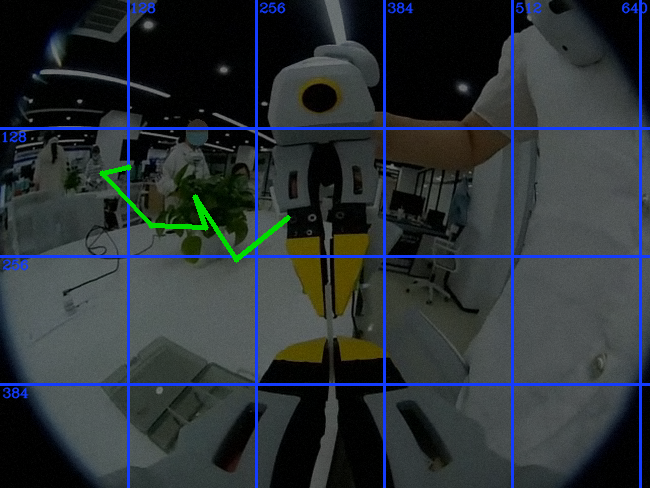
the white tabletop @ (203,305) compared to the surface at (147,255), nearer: white tabletop @ (203,305)
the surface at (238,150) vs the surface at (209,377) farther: surface at (238,150)
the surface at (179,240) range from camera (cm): 77.0
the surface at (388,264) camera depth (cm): 301.8
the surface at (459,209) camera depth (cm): 240.3
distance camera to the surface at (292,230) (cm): 13.1
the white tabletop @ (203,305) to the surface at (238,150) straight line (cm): 573.0
